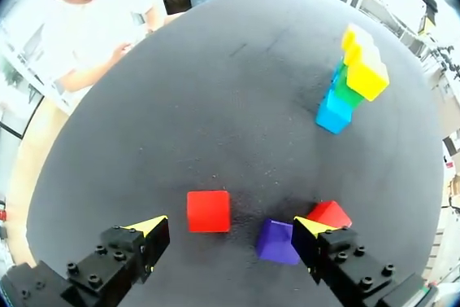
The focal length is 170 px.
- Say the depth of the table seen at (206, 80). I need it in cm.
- Somewhere near 19.0 cm.
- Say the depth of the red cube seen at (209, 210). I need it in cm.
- Somewhere near 11.7 cm.
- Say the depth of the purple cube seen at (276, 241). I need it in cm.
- Somewhere near 11.0 cm.
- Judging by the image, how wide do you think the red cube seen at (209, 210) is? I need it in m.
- It measures about 0.032 m.
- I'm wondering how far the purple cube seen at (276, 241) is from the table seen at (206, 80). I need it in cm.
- Estimated: 18.4 cm.
